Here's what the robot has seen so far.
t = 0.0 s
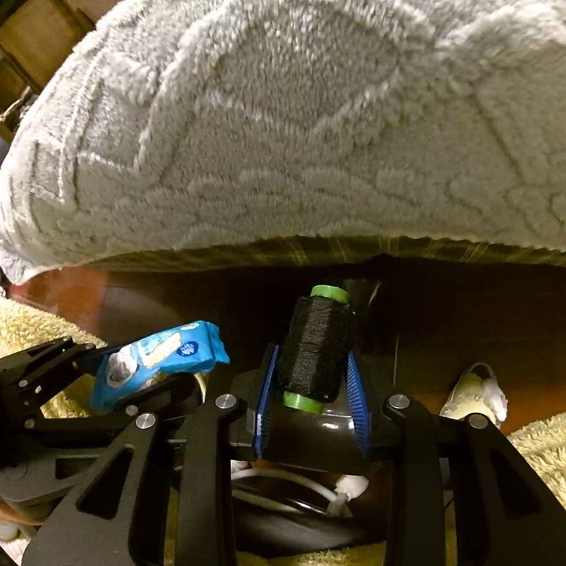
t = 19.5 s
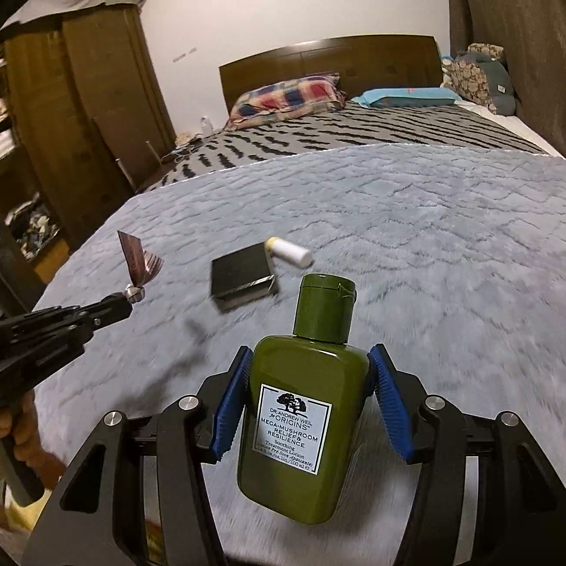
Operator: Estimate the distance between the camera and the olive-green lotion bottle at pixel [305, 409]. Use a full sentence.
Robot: The z-distance from the camera to the olive-green lotion bottle at pixel [305, 409] is 8.9 centimeters.
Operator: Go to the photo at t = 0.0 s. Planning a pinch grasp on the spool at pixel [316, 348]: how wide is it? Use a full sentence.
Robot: To grasp the spool at pixel [316, 348], the gripper must open about 2.7 centimeters.
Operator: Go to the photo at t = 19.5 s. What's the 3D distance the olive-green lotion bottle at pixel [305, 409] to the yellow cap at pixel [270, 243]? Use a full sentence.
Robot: A string stretched from the olive-green lotion bottle at pixel [305, 409] to the yellow cap at pixel [270, 243] would measure 25.3 centimeters.
